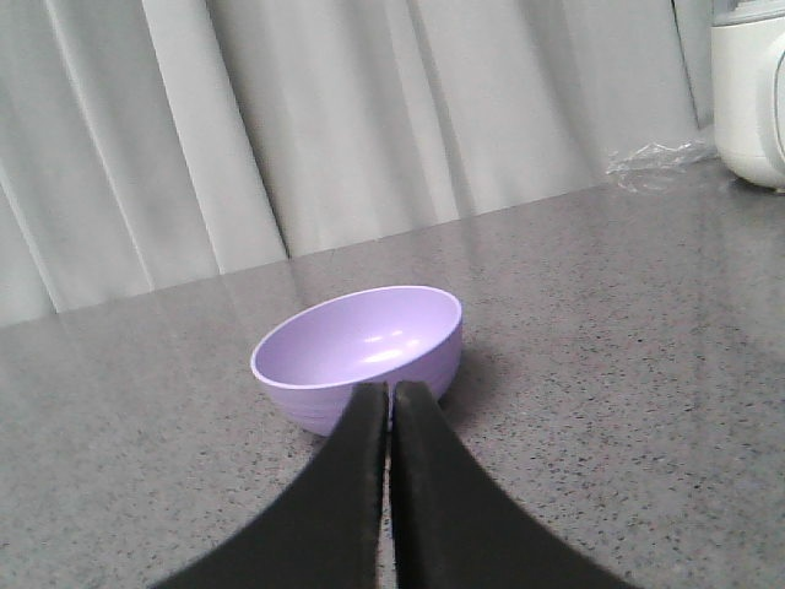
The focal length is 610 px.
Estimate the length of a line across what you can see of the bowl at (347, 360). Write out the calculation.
True span ≈ 11.9 cm
Edge pixels: (263, 388), (463, 323)
Span in the image = √((463 - 263)² + (388 - 323)²) = 210 px
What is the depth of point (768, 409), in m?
0.310
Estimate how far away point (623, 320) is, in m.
0.434
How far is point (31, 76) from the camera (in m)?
0.751
